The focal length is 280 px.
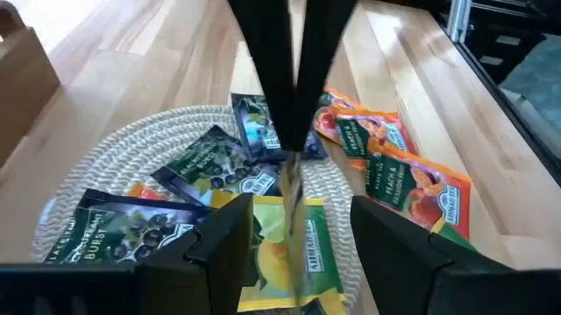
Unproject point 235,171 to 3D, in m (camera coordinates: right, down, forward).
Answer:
(-0.033, 0.008, 0.197)

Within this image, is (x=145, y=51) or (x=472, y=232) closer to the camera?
(x=472, y=232)

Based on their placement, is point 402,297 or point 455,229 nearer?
point 402,297

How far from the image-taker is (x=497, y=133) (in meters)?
0.30

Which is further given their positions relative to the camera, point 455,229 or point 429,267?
point 455,229

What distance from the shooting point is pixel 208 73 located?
282mm

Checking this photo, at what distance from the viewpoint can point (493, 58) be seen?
0.57 metres

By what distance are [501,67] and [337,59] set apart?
1.517 feet

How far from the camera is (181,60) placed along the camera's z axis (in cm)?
28.7

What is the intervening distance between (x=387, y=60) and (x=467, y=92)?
0.10 metres

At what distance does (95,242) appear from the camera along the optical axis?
0.462 feet

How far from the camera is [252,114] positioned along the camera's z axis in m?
0.24

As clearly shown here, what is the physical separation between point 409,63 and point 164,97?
0.30 meters

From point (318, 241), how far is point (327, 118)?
0.12m

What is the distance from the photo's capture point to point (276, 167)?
0.21 meters

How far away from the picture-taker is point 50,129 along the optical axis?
20.8 cm

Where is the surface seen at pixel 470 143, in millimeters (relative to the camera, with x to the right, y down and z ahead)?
(188, -17, 283)
